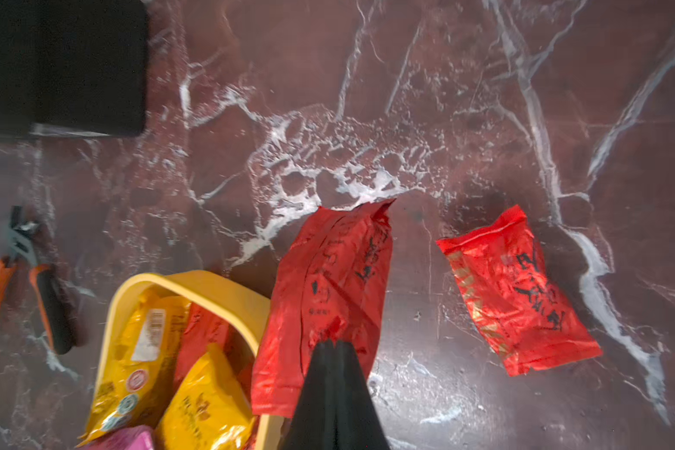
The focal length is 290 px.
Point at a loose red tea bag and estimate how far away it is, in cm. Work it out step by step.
Position in the image: (515, 289)
Endpoints: (474, 323), (550, 280)
Apparent size = sqrt((550 - 474)**2 + (323 - 280)**2) = 87 px
Actual size ~ 4.9 cm
Depth = focal length * actual size / apparent size = 290 * 4.9 / 87 = 16.3 cm
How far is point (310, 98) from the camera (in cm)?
25.7
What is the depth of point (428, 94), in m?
0.222
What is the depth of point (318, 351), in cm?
9.0
